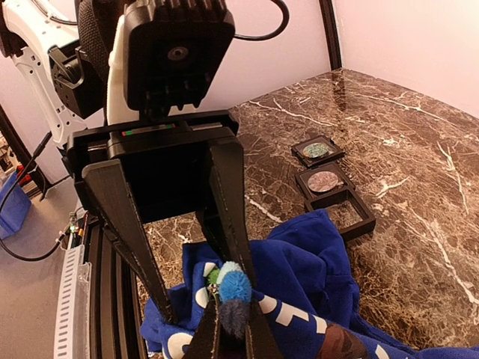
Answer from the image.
- forward gap from the jaw tips along the gripper's pointing direction to the small black tray seen at (337, 153): 31 cm
- the blue printed garment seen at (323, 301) offset left or right of the gripper: right by 9 cm
- sideways alignment to the small black tray seen at (337, 153): right by 17 cm
- approach-axis distance from the jaw tips to the blue printed garment: 8 cm
